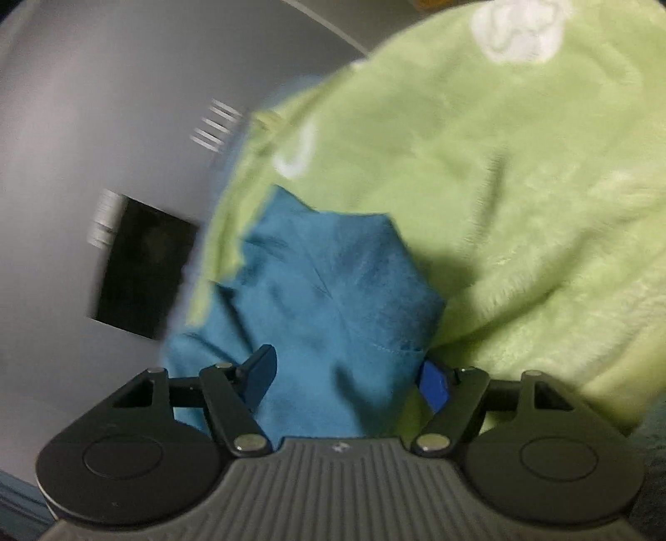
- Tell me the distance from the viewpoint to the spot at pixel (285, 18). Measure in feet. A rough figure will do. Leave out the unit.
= 5
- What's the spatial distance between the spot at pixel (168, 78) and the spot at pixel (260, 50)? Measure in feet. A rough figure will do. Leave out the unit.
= 2
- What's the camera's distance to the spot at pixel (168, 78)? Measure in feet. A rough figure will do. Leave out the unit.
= 5
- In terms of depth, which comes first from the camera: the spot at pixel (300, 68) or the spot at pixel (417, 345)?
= spot at pixel (417, 345)
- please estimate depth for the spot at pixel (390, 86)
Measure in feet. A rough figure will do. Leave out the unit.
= 1
